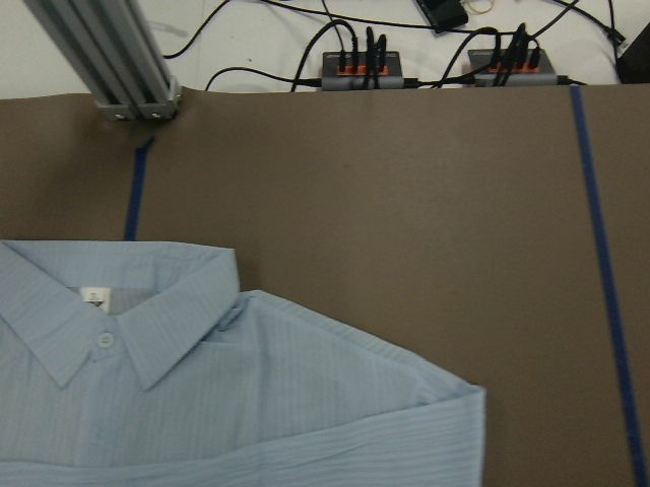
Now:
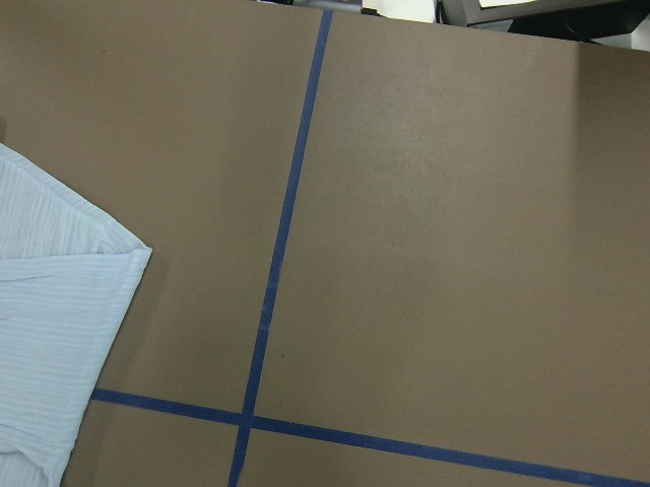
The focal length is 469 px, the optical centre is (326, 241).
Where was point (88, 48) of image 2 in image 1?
[225, 152]
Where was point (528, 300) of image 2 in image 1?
out of view
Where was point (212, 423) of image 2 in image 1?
out of view
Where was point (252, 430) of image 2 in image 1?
out of view
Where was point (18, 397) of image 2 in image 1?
out of view
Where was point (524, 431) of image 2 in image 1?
out of view
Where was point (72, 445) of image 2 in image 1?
out of view
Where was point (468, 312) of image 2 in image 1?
out of view
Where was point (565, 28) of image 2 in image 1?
out of view
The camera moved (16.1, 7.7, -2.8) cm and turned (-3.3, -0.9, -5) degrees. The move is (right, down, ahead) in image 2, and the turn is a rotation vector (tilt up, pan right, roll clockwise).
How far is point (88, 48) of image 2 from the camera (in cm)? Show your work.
In image 1: (225, 152)
Lens distortion: small
With the camera's turn undone = (225, 152) rotated by (3.3, 0.9, 5) degrees = (241, 116)
Parallax in x = 241 − 88 = 153 px
Pixels from centre = 241 − 326 = -85 px
Depth = (focal length × move right − pixels from centre × move ahead) ÷ parallax = (469 × 16.1 − (-85) × (-2.8)) ÷ 153 = (7550.9 − 238) ÷ 153 = 7312.9 ÷ 153 = 47.8 cm
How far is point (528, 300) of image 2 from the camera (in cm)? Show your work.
In image 1: out of view, so can't triangulate
Estimated depth ≈ 41.4 cm
